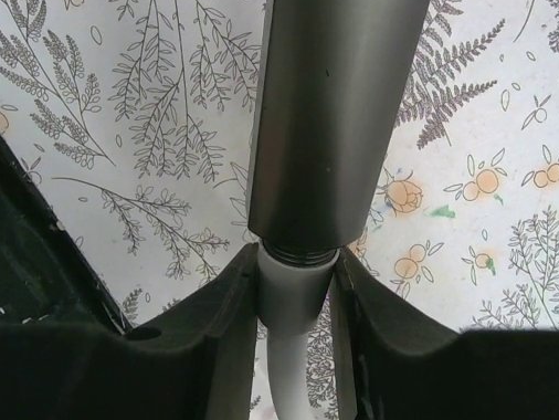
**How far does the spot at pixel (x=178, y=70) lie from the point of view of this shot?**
About 19.8 centimetres.

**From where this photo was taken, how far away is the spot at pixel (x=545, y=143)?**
About 21.2 centimetres.

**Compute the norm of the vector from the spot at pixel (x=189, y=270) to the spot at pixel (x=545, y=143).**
About 19.1 centimetres.

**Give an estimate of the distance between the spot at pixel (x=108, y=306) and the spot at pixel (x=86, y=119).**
About 9.4 centimetres.

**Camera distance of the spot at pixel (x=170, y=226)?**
About 21.6 centimetres.

